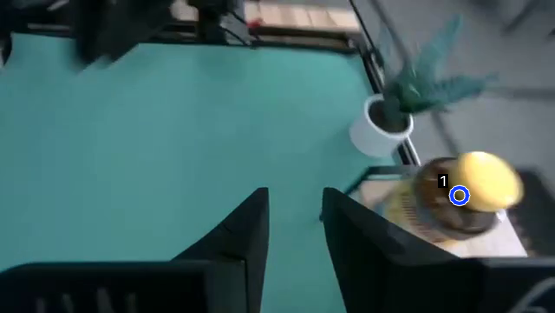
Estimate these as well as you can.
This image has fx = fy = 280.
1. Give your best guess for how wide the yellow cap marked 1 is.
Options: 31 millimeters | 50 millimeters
50 millimeters
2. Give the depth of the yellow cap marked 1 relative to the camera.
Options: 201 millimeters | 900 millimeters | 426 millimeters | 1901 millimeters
201 millimeters
